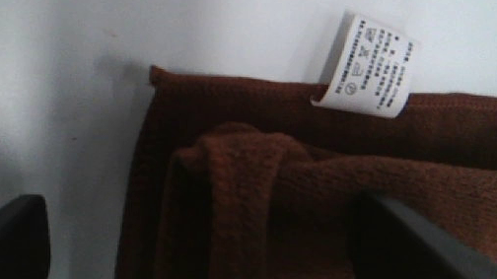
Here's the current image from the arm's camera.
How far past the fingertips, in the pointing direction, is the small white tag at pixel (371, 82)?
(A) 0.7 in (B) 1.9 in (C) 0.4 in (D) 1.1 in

B

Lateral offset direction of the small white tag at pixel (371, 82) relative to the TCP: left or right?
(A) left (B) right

B

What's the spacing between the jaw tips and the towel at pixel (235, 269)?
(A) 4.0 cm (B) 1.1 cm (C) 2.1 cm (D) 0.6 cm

C

